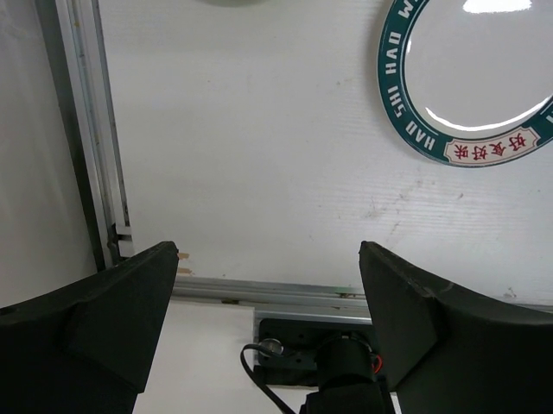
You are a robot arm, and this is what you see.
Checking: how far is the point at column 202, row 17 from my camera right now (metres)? It's 0.268m away.
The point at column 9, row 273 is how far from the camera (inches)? Close to 12.0in.
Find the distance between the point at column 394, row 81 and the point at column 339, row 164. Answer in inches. Somewhere around 3.3in.
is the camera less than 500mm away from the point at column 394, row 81 yes
